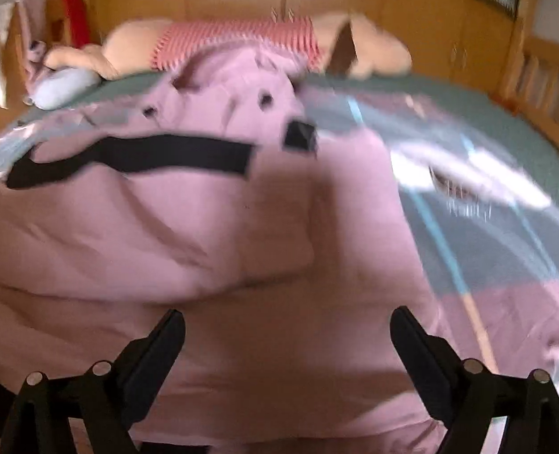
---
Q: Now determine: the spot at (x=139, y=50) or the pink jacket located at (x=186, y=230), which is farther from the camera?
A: The more distant is the spot at (x=139, y=50).
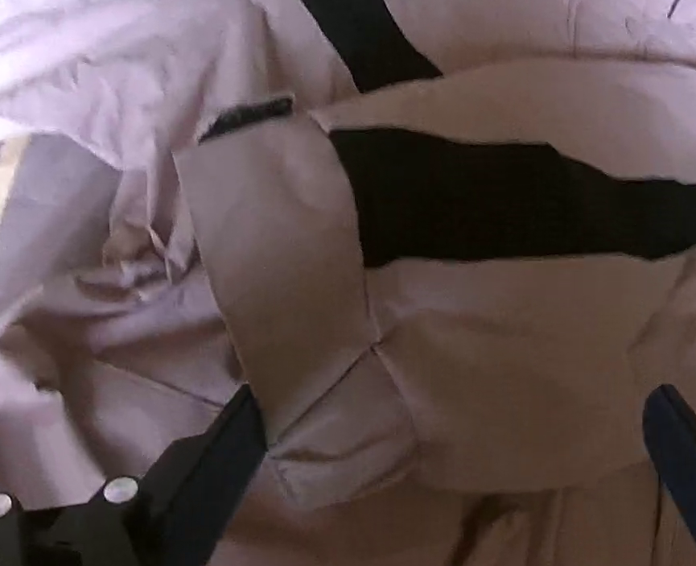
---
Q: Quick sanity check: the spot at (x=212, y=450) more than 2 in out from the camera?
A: Yes.
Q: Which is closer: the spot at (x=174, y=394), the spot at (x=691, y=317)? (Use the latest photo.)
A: The spot at (x=174, y=394).
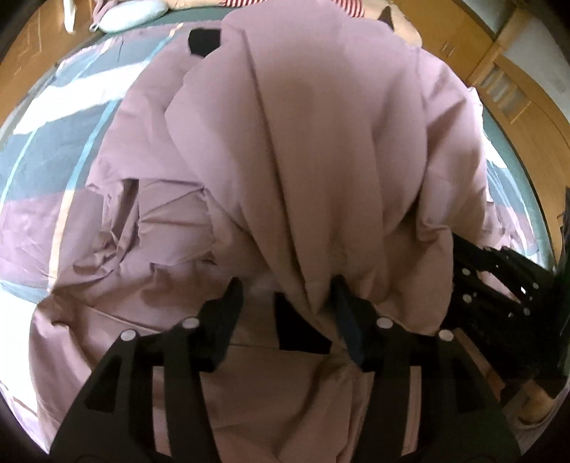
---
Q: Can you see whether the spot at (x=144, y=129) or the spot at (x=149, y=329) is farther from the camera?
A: That's the spot at (x=144, y=129).
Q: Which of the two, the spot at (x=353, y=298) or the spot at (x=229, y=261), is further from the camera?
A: The spot at (x=229, y=261) is the farther one.
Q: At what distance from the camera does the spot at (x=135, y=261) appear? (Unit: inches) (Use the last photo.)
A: I'd say 4.1 in.
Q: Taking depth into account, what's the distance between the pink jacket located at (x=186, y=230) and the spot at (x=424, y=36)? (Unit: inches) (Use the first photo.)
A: They're about 47.9 in apart.
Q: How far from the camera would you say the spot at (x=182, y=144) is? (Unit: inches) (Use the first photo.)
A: It's 7.5 in away.
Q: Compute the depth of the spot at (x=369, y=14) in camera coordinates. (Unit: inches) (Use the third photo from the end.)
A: 31.4 in from the camera.
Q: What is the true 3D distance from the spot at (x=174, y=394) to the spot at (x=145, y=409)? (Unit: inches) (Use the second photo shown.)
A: It comes to 0.4 in.
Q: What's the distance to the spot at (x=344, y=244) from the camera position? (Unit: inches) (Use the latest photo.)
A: 4.1 in, roughly.
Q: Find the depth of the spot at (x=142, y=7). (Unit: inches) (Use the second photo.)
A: Estimated at 7.8 in.
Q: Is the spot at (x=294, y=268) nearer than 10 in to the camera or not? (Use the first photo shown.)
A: Yes.
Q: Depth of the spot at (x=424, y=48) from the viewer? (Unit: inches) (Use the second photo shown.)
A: 9.7 in.
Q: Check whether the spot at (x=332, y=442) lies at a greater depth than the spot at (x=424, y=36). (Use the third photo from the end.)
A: No.
